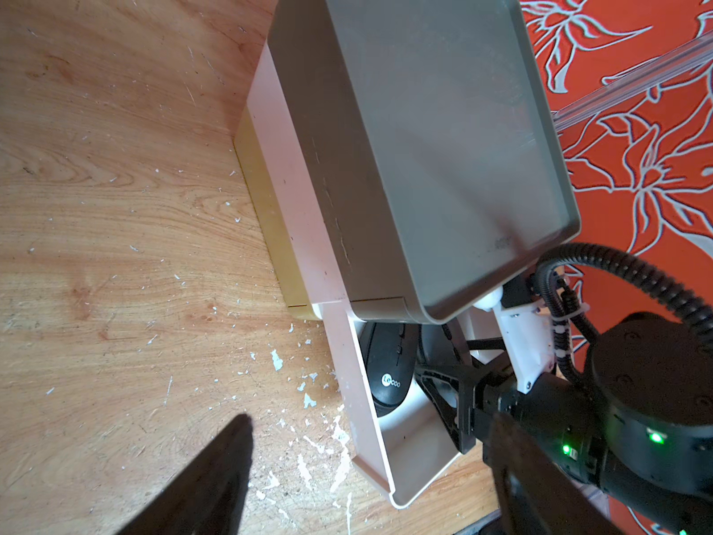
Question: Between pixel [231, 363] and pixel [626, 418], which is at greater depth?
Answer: pixel [231, 363]

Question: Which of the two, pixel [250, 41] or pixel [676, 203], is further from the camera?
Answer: pixel [676, 203]

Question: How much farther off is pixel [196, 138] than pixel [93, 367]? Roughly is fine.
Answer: approximately 55 mm

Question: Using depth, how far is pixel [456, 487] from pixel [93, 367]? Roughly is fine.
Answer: approximately 447 mm

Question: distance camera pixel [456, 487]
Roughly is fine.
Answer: approximately 423 mm

